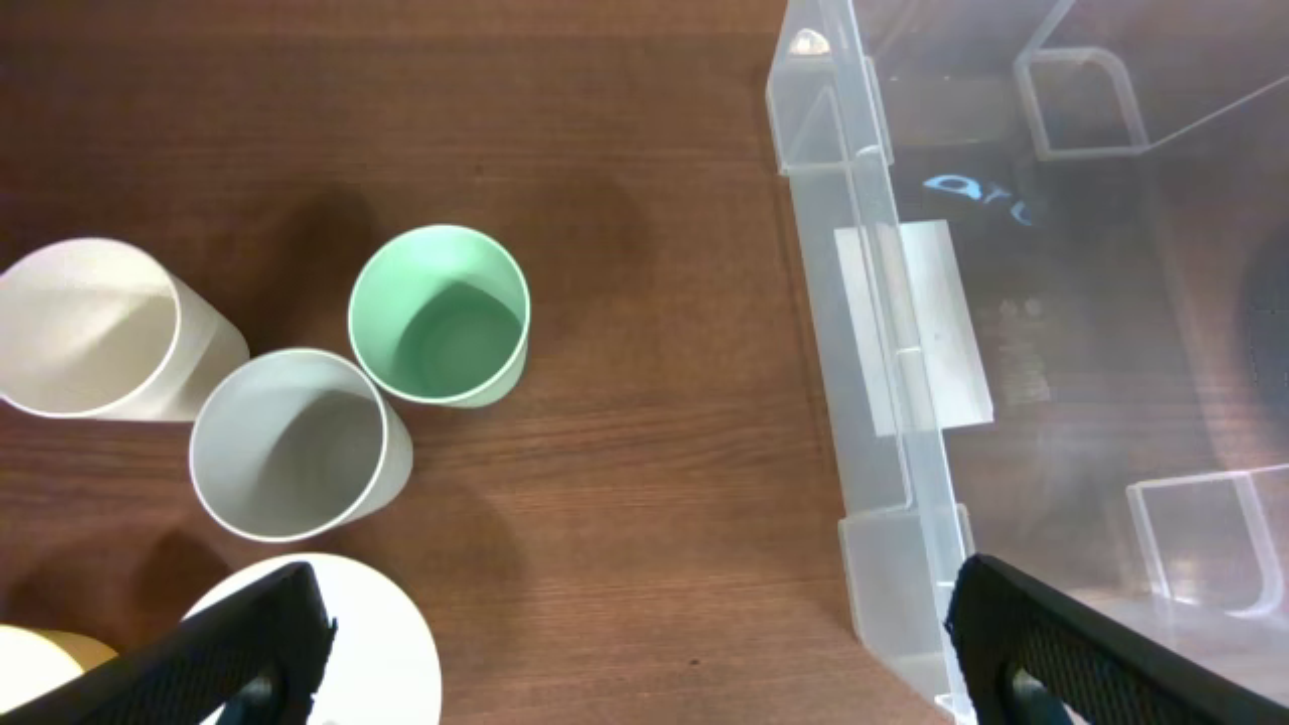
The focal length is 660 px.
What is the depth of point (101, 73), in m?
0.382
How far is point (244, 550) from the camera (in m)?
0.328
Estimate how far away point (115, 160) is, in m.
0.370
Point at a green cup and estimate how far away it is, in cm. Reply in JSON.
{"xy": [440, 317], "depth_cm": 35.3}
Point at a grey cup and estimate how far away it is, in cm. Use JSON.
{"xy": [299, 444], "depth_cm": 32.7}
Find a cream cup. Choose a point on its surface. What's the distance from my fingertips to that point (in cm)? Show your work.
Where the fingertips would meet: at (641, 596), depth ≈ 9.5 cm
Cream cup: at (91, 329), depth ≈ 30.2 cm
Forward = object depth - fingertip depth = 30.2 - 9.5 = 20.7 cm
Right of the fingertips ≈ -25.9 cm
Down from the fingertips ≈ -5.0 cm
Total distance = sqrt(forward^2 + right^2 + down^2) = sqrt(20.7^2 + (-25.9)^2 + (-5.0)^2) = 33.5 cm
